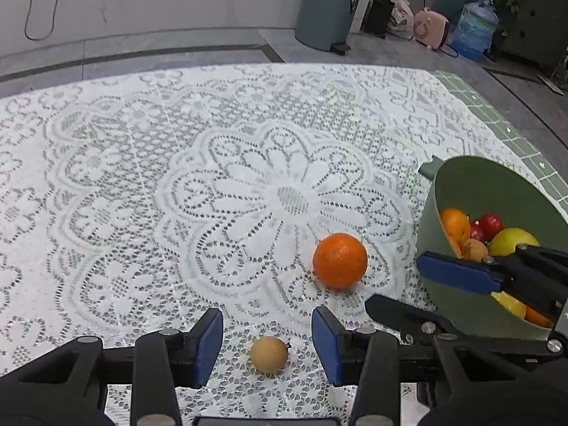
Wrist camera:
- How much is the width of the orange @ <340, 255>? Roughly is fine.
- Approximately 4 cm
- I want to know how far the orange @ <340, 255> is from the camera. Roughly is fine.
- Approximately 28 cm
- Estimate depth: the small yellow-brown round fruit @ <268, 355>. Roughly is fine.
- Approximately 24 cm
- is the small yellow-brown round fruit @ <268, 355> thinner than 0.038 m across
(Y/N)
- Y
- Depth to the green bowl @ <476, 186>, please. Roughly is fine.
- Approximately 35 cm
